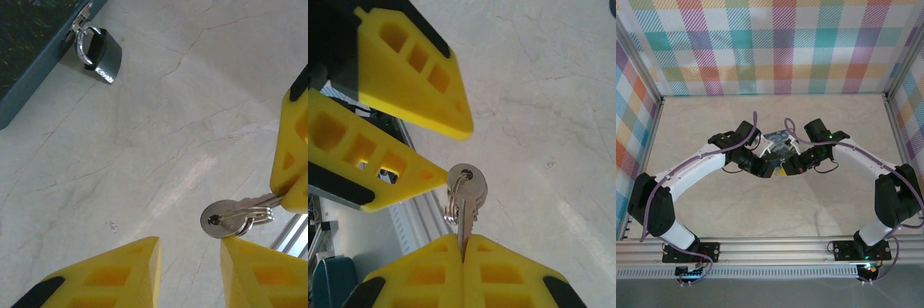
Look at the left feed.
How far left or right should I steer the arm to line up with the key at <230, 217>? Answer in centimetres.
right 1.4 cm

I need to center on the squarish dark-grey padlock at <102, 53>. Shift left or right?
left

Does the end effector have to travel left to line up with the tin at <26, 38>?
yes

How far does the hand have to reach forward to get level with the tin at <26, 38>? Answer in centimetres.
~6.2 cm

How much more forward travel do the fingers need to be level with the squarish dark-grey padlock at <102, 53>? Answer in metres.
~0.122 m

